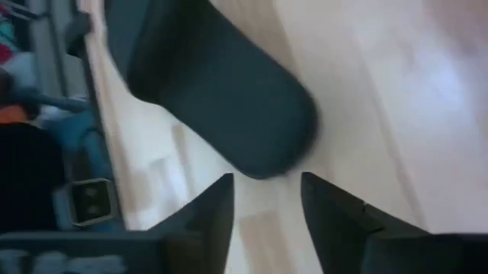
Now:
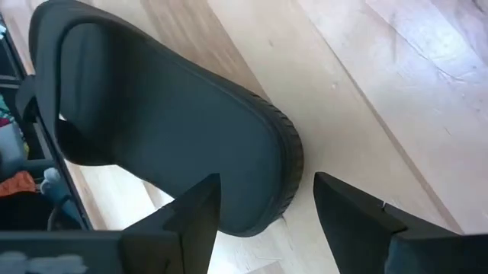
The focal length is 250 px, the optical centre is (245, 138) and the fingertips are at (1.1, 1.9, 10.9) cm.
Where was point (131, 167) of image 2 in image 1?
[173, 110]
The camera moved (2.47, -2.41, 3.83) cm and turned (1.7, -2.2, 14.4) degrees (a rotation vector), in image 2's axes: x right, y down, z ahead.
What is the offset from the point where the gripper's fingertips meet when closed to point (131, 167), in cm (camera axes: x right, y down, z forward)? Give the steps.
Same point in image 1: (173, 110)
Lens distortion: small
Without the rotation = (173, 110) rotated by (-1.7, 2.2, -14.4) degrees = (180, 135)
Shift in x = 180 - 131 = 49 px
Pixels from centre = 180 - 245 = -65 px
Depth = (focal length · move right - pixels from centre · move ahead) / shift = (250 · 2.47 - (-65) · 3.83) / 49 = (617.5 - (-248.95)) / 49 = 866.45 / 49 = 17.7 cm
Right of the camera = (x - centre x) · depth / focal length = (131 - 245) · 17.7 / 250 = -8.1 cm
Down from the camera = (y - centre y) · depth / focal length = (167 - 138) · 17.7 / 250 = 2.1 cm
Offset = (right, down, depth) - fingertips = (-8.1, 2.1, 17.7) - (1.1, 1.9, 10.9) = (-9.2, 0.2, 6.8) cm
Is that point where the fingertips would close? no
